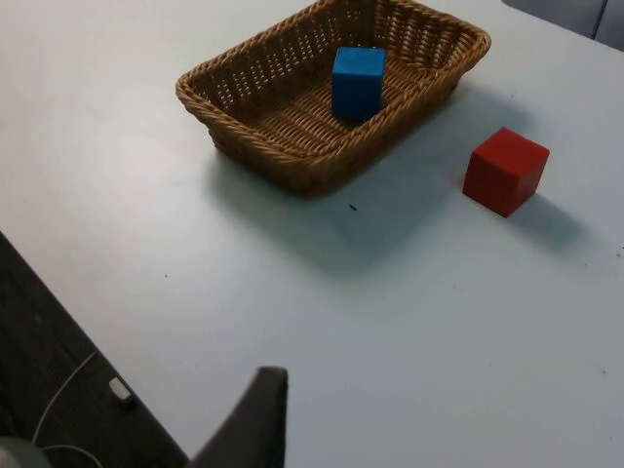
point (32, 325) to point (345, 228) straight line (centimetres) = 109.2
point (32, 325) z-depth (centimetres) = 137.6
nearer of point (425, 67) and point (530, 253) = point (530, 253)
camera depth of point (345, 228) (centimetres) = 53.6
